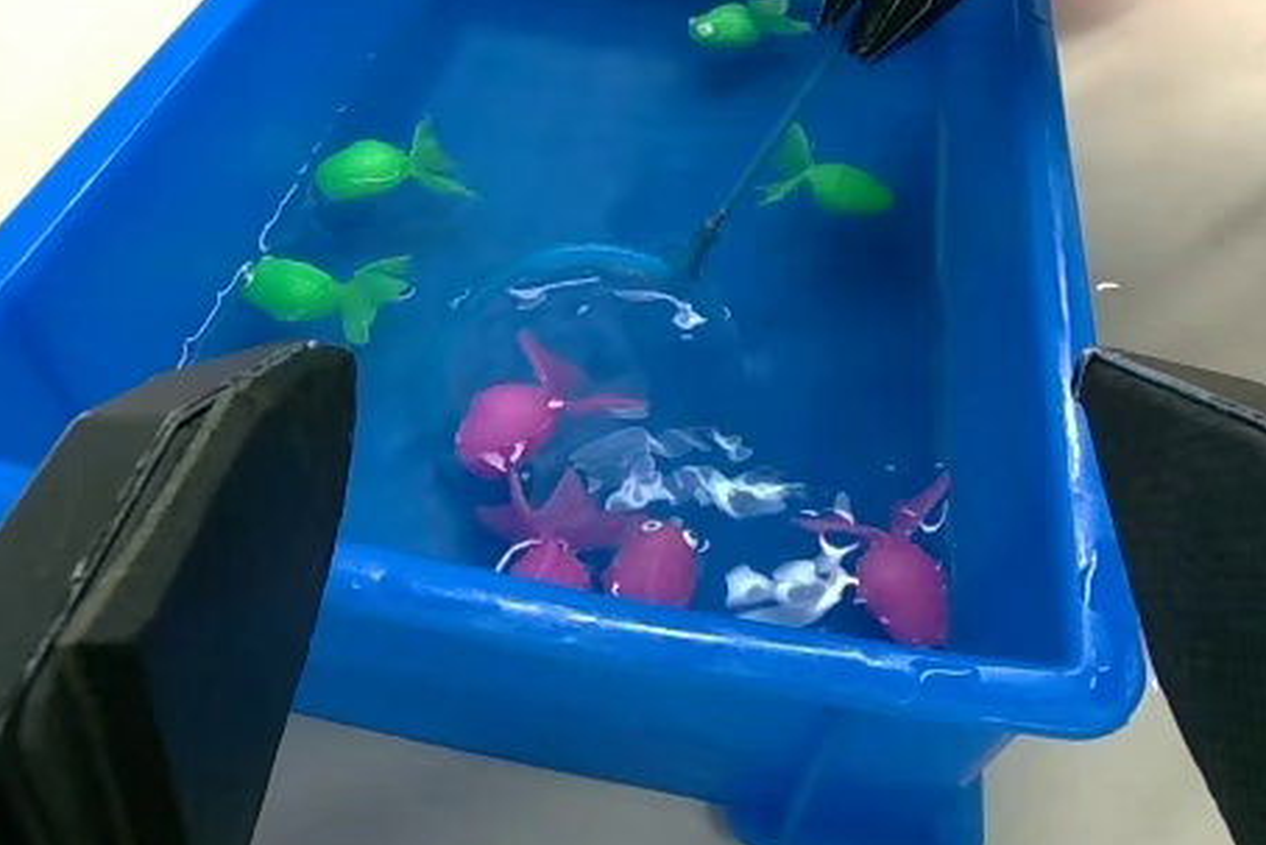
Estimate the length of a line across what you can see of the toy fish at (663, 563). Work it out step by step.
True size ≈ 1.6 cm
Edges: (614, 557), (694, 567)
Size in the image = √((694 − 614)² + (567 − 557)²) = 81 px
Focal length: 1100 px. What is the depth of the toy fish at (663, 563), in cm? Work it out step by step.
Distance from the camera = focal length × true size ÷ size in the image = 1100 × 1.6 ÷ 81 = 21.7 cm
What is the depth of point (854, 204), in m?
0.30
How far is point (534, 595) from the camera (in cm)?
15.4
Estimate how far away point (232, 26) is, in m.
0.23
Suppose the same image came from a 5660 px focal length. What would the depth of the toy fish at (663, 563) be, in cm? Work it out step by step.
Distance from the camera = focal length × true size ÷ size in the image = 5660 × 1.6 ÷ 81 = 111.8 cm
